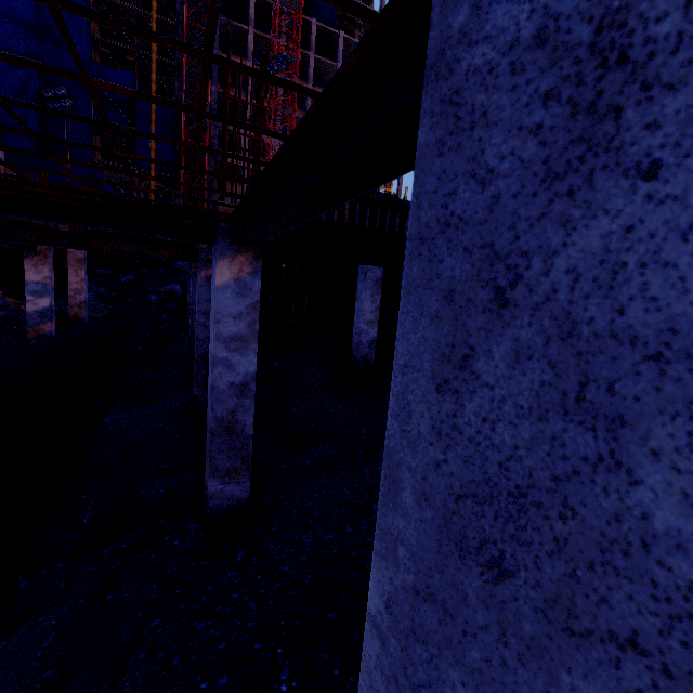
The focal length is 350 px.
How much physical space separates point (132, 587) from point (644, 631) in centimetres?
539

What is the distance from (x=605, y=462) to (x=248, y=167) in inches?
205

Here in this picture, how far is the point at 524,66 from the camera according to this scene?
498 mm

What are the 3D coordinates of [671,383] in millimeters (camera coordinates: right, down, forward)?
(322, 37, 343)

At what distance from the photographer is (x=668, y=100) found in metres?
0.35

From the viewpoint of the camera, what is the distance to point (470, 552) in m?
0.57

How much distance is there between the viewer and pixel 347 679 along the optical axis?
2516 millimetres

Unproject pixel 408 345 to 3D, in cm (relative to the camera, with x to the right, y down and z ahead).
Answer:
(13, 0, 73)

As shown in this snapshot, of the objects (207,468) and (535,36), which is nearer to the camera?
(535,36)

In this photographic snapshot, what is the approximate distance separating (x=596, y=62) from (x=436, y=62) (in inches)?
14.0

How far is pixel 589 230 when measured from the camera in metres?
0.41

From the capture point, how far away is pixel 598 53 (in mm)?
409

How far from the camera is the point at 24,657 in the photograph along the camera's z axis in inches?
136

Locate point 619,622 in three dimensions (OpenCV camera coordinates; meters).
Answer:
(0.30, 0.30, 0.38)

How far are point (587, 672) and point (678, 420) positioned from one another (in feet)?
1.06

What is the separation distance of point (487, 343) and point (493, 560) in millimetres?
332

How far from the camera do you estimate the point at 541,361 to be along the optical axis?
1.53 ft

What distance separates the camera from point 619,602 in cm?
38

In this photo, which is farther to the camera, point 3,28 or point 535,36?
point 3,28

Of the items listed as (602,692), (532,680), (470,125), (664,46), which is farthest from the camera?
(470,125)

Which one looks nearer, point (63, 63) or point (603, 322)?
point (603, 322)

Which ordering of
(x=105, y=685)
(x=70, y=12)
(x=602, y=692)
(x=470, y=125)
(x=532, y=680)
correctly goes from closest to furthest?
(x=602, y=692) → (x=532, y=680) → (x=470, y=125) → (x=70, y=12) → (x=105, y=685)

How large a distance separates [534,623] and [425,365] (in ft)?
1.35
